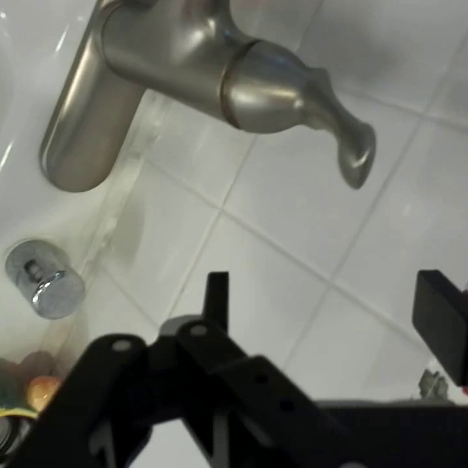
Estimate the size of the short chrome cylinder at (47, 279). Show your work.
True span ≈ 7.3 cm
Edges: (19, 243), (73, 313)
Span in pixels = √((73 − 19)² + (313 − 243)²) = 88 px
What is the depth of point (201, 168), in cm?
38.4
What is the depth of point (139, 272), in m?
0.417
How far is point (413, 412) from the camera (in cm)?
9.4
